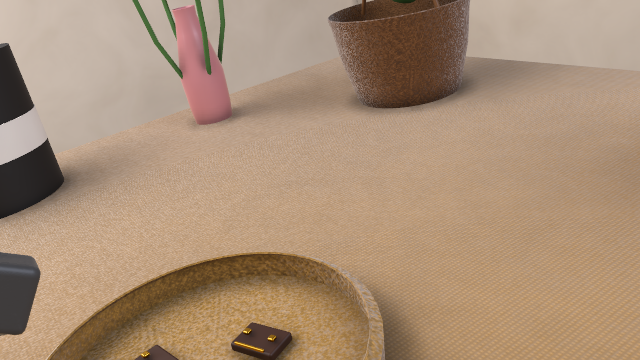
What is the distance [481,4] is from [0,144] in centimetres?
243.1

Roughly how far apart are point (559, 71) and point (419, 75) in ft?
1.08

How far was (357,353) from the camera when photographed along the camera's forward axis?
557 millimetres

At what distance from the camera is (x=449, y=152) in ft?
3.20

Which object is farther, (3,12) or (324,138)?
(3,12)

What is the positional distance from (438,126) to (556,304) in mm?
572

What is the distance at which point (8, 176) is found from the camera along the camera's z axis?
3.609 ft

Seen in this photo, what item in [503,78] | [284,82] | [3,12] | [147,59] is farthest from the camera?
[147,59]

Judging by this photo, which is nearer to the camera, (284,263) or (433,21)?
(284,263)

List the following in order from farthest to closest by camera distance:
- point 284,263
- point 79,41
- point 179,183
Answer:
point 79,41 > point 179,183 > point 284,263

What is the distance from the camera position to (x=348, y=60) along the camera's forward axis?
49.37 inches

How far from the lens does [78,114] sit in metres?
2.94

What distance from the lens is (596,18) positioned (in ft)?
7.88

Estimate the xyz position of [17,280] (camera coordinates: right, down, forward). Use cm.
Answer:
(-10.5, 3.5, 19.8)

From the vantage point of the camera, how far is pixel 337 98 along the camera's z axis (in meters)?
1.42

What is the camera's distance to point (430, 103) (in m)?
1.24

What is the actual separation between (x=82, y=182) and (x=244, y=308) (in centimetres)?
70.3

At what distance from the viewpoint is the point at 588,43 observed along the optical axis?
2475mm

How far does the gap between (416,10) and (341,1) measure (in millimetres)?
2350

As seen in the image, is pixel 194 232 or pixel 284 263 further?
pixel 194 232

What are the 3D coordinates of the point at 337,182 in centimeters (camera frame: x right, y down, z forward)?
(2.9, 0.4, 95.3)

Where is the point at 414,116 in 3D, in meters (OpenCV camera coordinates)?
(0.196, -0.132, 1.180)

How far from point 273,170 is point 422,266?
448mm
